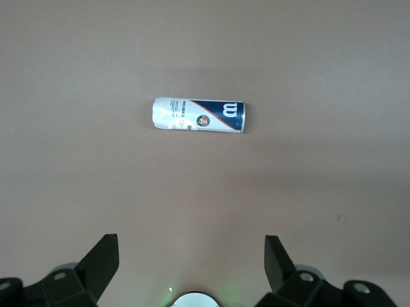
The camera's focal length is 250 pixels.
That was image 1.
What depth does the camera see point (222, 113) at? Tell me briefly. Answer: Roughly 55.9 centimeters.
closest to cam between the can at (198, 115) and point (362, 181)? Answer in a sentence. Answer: The can at (198, 115) is nearer the lens.
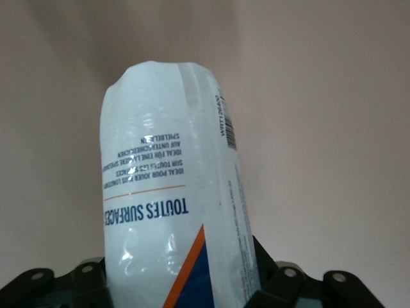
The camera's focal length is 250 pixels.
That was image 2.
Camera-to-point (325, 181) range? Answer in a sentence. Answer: Point (325, 181) sits about 29.4 centimeters away.
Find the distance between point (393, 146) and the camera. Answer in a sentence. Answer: I'd estimate 26.8 centimeters.
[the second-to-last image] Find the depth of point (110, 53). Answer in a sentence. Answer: The depth is 60.3 centimeters.
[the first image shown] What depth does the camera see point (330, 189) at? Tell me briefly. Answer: 65.9 centimeters or so.
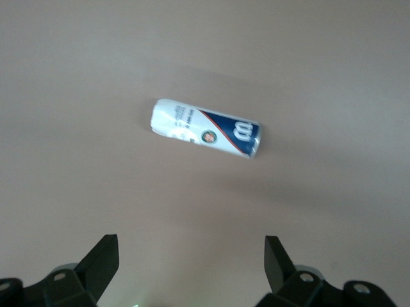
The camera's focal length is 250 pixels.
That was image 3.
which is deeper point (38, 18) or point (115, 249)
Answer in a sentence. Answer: I think point (38, 18).
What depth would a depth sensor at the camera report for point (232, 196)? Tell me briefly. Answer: 57.3 centimeters or so.
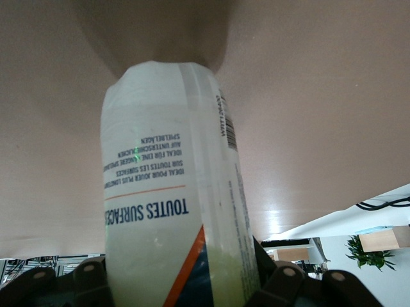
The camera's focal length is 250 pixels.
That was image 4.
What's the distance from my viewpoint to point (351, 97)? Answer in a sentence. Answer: I'd estimate 19.5 centimeters.
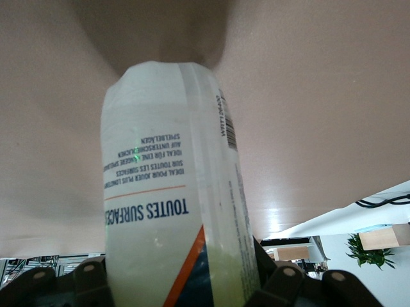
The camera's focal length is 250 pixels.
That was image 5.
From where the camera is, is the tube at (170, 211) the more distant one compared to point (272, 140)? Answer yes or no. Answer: No
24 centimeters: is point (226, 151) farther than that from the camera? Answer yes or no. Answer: No
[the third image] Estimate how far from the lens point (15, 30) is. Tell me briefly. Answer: About 50.7 centimeters.
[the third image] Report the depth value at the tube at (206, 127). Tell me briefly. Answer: Somewhere near 47.4 centimeters.
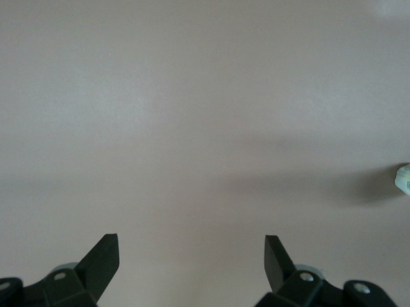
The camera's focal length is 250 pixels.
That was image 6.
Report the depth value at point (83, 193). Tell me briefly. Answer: About 54.1 centimeters.
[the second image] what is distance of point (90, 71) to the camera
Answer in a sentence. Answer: The depth is 21.6 centimeters.
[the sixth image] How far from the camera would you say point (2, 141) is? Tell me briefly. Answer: Depth: 51.9 centimeters.
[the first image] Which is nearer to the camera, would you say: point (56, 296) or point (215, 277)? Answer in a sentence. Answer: It's point (56, 296).
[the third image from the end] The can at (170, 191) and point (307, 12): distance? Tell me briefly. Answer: Around 11.3 centimeters.
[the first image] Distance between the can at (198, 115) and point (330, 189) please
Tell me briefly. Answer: Approximately 40.4 centimeters.
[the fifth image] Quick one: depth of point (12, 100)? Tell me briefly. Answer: 17.2 centimeters, roughly.
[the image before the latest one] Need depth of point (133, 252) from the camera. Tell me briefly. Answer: Around 10.0 centimeters.
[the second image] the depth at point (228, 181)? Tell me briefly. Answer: Close to 11.4 centimeters.
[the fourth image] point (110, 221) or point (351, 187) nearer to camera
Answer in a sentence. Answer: Point (110, 221) is closest.
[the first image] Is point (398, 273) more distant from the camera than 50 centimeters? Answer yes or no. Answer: Yes
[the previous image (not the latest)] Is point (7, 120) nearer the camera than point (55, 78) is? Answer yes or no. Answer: No
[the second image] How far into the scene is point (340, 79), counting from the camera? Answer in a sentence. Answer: Its depth is about 22.4 centimeters.
